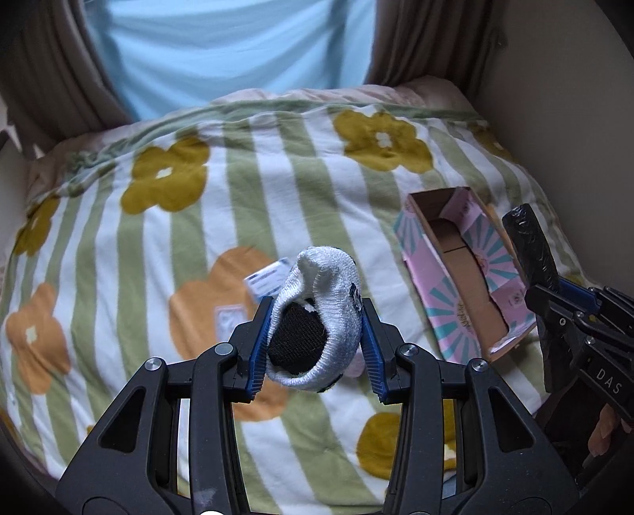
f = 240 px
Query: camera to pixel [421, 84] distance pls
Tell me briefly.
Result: Roughly 30 inches.
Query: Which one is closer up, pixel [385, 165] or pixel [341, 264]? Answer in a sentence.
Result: It's pixel [341, 264].
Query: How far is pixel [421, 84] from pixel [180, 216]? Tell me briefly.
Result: Straight line: 38 inches.
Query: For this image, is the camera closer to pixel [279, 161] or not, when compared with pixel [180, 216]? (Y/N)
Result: N
